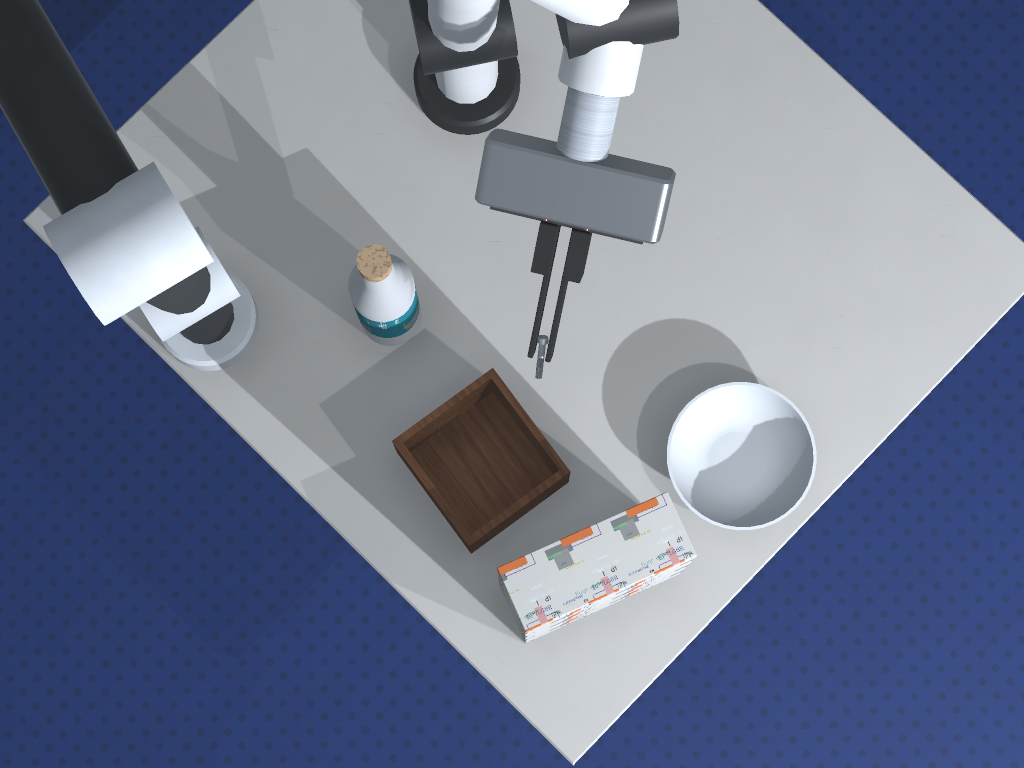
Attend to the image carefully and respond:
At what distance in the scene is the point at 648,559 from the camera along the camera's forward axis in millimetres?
1747

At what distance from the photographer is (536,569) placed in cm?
174.6

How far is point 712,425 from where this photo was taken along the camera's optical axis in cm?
195.9

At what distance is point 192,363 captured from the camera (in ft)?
6.388

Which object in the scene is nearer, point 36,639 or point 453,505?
point 453,505

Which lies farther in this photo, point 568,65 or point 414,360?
point 414,360

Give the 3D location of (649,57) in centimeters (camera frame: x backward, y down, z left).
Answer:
(-203.1, -32.6, -13.7)

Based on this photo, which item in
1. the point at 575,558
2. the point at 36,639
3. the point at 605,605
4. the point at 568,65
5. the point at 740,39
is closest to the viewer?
the point at 568,65

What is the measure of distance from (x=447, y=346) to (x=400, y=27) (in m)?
0.329

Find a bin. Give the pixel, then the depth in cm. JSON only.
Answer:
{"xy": [482, 460], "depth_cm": 195.9}

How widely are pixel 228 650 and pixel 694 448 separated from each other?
2.812 feet

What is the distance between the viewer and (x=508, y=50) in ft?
6.019

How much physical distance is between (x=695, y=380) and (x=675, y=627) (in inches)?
9.42

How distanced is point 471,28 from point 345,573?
1.052 metres

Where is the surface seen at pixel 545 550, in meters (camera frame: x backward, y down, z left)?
(-1.749, 0.143, -0.029)

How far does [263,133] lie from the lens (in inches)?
79.50

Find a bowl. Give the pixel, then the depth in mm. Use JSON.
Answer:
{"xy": [741, 456], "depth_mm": 1957}

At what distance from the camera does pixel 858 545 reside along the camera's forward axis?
2.586 metres

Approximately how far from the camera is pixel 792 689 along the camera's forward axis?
8.383ft
